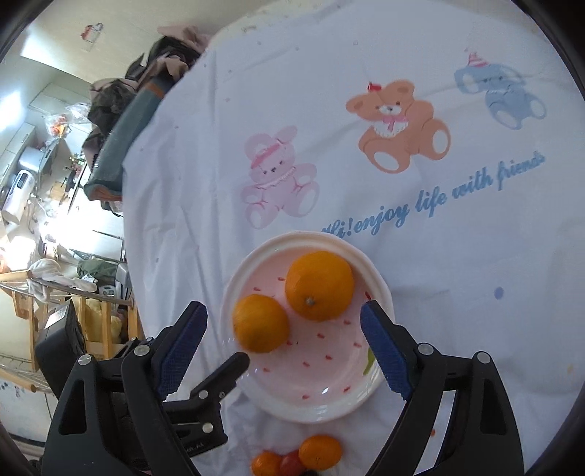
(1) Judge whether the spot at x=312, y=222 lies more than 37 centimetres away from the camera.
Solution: no
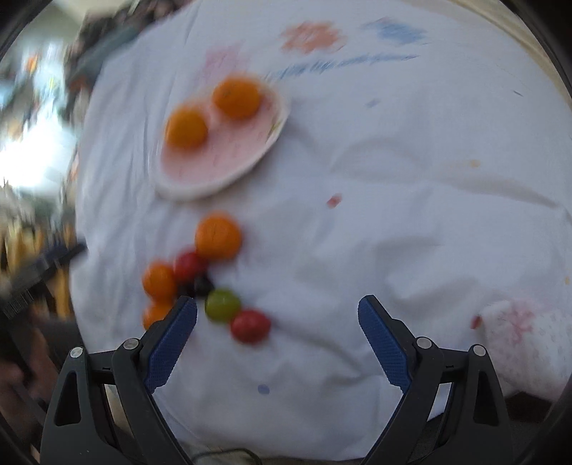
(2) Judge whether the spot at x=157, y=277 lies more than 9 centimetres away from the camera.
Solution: yes
